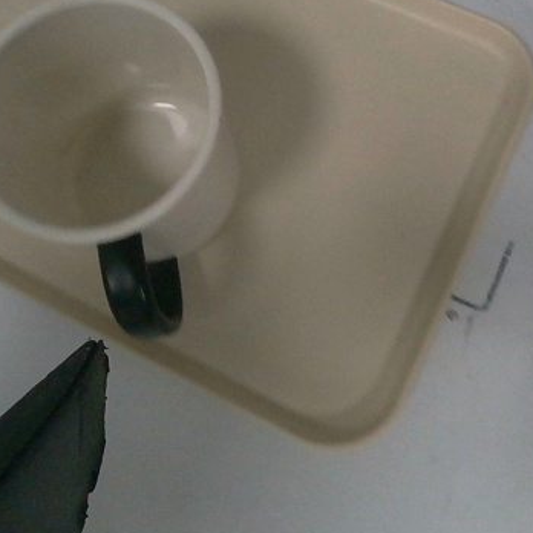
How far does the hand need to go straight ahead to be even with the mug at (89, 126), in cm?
20.4 centimetres
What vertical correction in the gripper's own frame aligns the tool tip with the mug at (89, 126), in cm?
4.6 centimetres down
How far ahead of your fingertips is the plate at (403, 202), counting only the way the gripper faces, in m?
0.181 metres
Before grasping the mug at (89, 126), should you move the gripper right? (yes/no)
No
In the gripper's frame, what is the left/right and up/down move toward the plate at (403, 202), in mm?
50 millimetres right, 76 millimetres down
